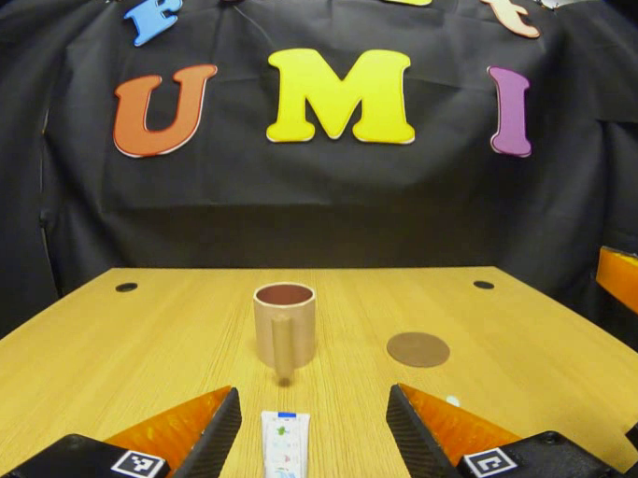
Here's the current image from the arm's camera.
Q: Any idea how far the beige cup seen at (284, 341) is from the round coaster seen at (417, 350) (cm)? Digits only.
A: 18.7
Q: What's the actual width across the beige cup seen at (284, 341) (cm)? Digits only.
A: 6.5
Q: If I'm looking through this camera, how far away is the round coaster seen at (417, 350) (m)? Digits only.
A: 0.371
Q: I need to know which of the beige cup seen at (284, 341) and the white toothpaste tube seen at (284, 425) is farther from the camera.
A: beige cup
